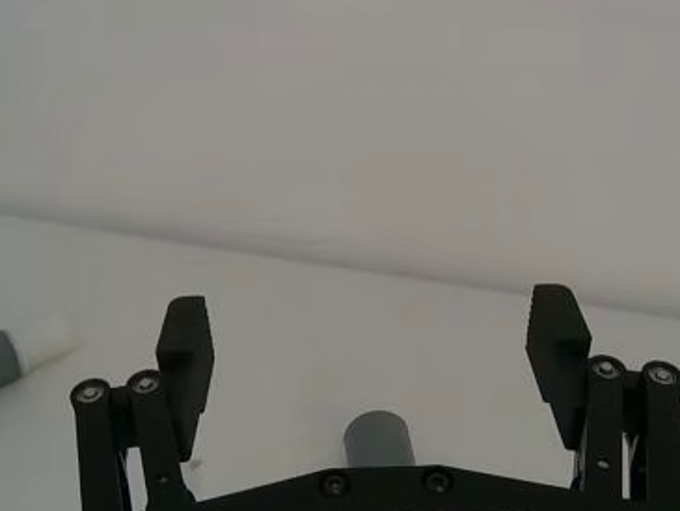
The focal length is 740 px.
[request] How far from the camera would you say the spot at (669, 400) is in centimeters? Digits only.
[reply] 13.9
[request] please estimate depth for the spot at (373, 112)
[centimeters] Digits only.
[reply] 40.2
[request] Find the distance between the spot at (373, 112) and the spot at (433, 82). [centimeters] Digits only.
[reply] 3.8
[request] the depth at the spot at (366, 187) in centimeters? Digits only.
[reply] 42.7
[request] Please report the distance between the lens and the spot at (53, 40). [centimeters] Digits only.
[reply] 43.5
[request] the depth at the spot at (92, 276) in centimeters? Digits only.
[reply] 42.3
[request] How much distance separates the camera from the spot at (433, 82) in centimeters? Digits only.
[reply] 38.4
